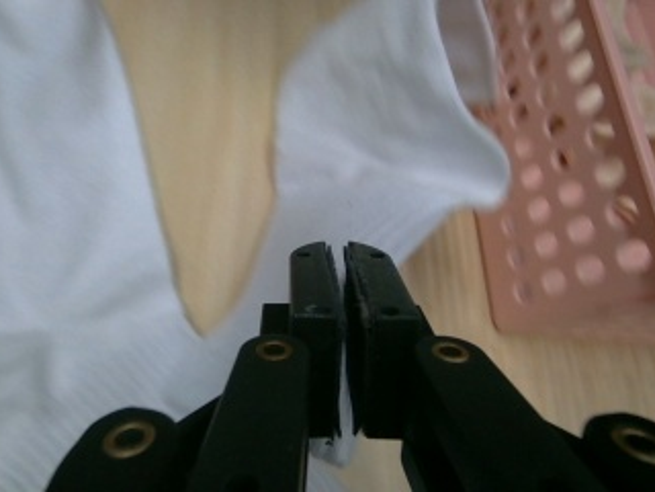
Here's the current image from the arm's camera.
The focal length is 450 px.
<question>Tell me the distance from the viewpoint to point 453,322.</question>
<answer>0.197 meters</answer>
<question>Tell me the distance from the viewpoint to point 256,353.</question>
<answer>0.069 meters</answer>
<question>Tell me the distance from the viewpoint to point 557,128.</question>
<answer>0.183 meters</answer>
<question>Tell me the distance from the viewpoint to point 156,374.</question>
<answer>0.141 meters</answer>
<question>Tell me the distance from the viewpoint to point 138,83.</question>
<answer>0.175 meters</answer>
<question>Tell me the distance from the viewpoint to point 389,372.</question>
<answer>0.075 meters</answer>
<question>What's the depth to point 103,236?</question>
<answer>0.149 meters</answer>
<question>Can you estimate how far point 557,128 is from point 138,83?</question>
<answer>0.169 meters</answer>
